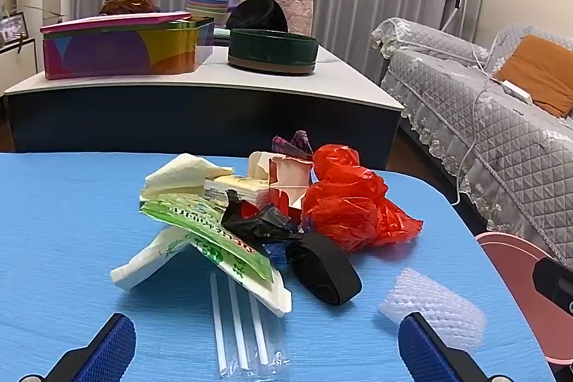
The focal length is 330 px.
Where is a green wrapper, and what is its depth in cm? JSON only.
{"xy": [214, 238], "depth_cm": 20.6}
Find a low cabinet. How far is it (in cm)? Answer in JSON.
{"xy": [204, 92], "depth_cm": 38.8}
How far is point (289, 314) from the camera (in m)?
0.247
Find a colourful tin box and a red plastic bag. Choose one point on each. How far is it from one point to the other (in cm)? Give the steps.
Colourful tin box: pixel (123, 49), depth ≈ 37.5 cm
Red plastic bag: pixel (349, 205), depth ≈ 25.9 cm
Difference across the image ≈ 34.2 cm
Depth difference = 37.5 − 25.9 = 11.6 cm
Total distance = √(difference across the image² + depth difference²) = √(34.2² + 11.6²) = 36.1 cm
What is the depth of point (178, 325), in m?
0.227
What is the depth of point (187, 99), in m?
0.392
